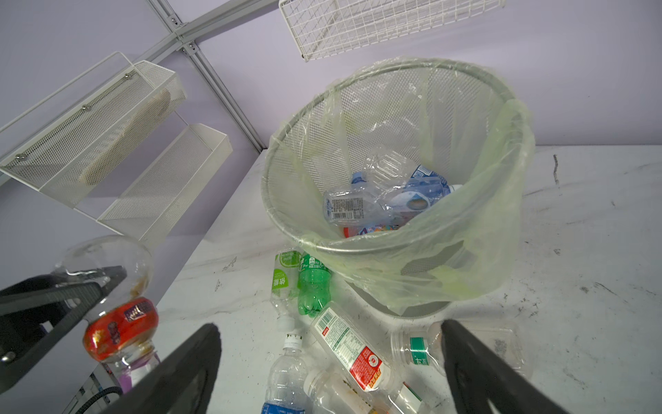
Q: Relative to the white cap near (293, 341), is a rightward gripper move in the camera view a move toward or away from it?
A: away from
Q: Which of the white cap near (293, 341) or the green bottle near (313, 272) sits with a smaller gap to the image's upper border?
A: the green bottle
